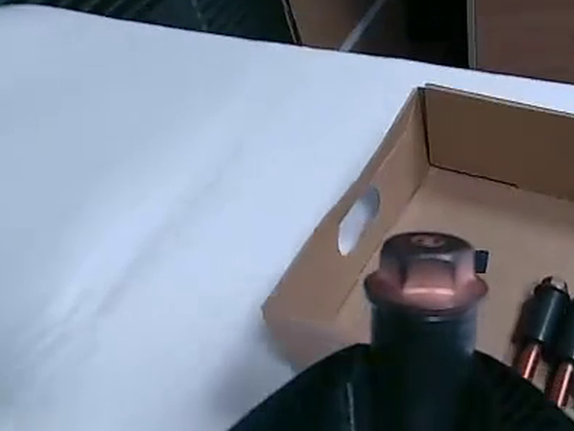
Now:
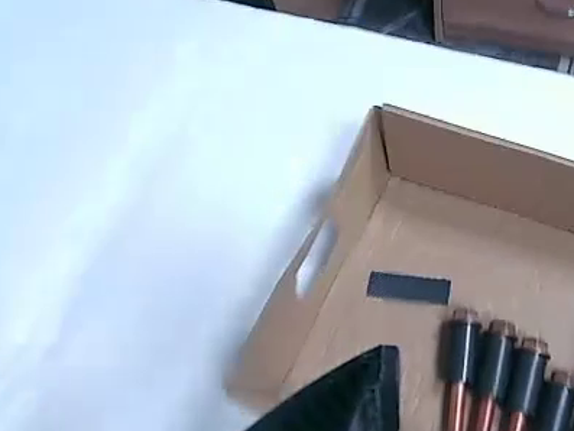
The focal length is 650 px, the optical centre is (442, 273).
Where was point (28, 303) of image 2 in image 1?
[80, 274]
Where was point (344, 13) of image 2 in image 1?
hidden
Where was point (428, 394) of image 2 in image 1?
hidden
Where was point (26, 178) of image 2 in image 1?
[94, 175]
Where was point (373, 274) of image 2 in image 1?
hidden
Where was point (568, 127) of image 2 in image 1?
out of view
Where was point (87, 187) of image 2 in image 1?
[148, 181]
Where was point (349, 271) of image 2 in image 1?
hidden
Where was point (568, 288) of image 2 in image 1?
out of view
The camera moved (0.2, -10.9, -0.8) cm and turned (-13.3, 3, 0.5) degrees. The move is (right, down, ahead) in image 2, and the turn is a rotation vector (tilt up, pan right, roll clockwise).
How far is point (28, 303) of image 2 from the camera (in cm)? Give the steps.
Match in image 1: (80, 274)
Lens distortion: small
With the camera's turn undone = (80, 274) rotated by (13.3, -3, -0.5) degrees = (23, 121)
Shift in y = 121 − 303 = -182 px
Pixels from centre = 121 − 273 = -152 px
Depth = (focal length × move down − pixels from centre × move ahead) / shift = (650 × (-10.9) − (-152) × (-0.8)) / (-182) = (-7085 − 121.6) / (-182) = -7206.6 / (-182) = 39.6 cm
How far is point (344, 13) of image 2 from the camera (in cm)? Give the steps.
Match in image 1: hidden, so can't triangulate
Depth by eye ≈ 137.9 cm
